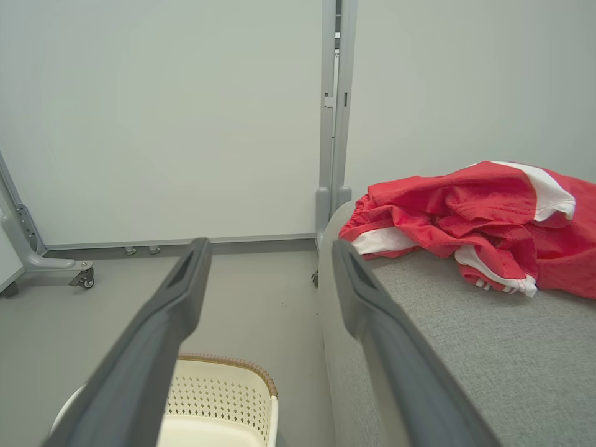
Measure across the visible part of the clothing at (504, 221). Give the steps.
Real size ~ 12.5 cm
Opposite edges: (494, 288), (513, 163)
Size in pixels = sqrt((513 - 494)**2 + (288 - 163)**2) = 126 px
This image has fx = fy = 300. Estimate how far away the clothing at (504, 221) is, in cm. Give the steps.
Distance from the camera = focal length * real size / size in pixels = 300 * 12.5 / 126 = 29.8 cm
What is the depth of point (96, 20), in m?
0.731
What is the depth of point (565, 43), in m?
0.704
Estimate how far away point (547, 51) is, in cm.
71.6
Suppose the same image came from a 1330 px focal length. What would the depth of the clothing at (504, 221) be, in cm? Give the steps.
Distance from the camera = focal length * real size / size in pixels = 1330 * 12.5 / 126 = 131.9 cm
